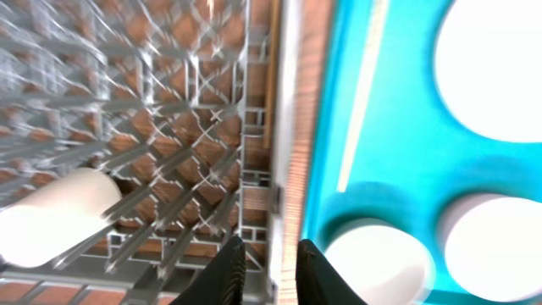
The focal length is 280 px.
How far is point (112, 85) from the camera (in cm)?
31.0
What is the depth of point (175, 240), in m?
0.343
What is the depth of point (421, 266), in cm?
30.6
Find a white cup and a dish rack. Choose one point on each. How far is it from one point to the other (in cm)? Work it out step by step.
White cup: at (55, 219), depth ≈ 24.9 cm
Dish rack: at (130, 73), depth ≈ 30.7 cm
Offset across the image ≈ 15.5 cm
Depth offset = 30.7 − 24.9 = 5.8 cm
Distance = √(offset across the image² + depth offset²) = √(15.5² + 5.8²) = 16.5 cm
